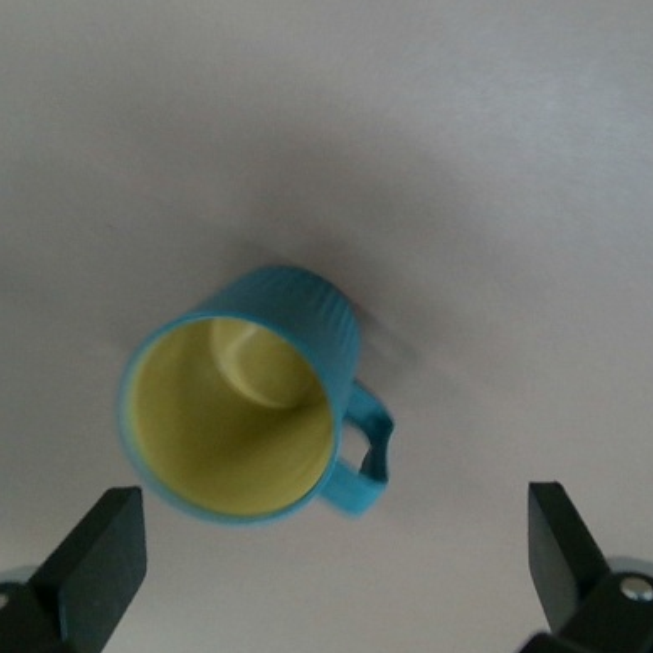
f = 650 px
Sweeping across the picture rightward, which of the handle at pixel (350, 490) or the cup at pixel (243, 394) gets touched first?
the cup

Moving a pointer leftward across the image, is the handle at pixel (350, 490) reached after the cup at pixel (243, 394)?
no

